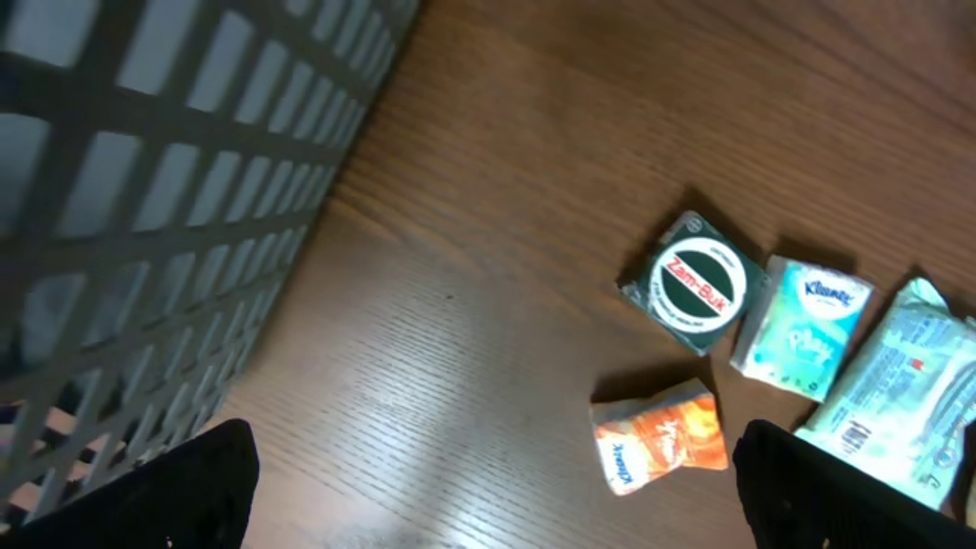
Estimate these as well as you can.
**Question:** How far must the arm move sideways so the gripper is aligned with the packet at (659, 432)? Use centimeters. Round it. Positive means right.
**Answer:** +10

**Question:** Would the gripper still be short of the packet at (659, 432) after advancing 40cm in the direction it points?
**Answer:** no

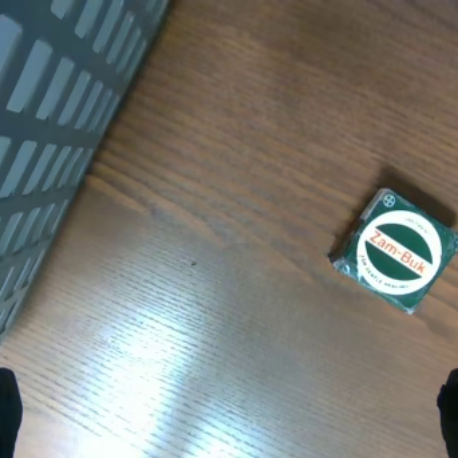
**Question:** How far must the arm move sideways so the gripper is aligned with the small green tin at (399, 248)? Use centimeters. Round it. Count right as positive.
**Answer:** +12

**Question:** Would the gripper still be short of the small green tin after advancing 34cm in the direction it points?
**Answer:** no

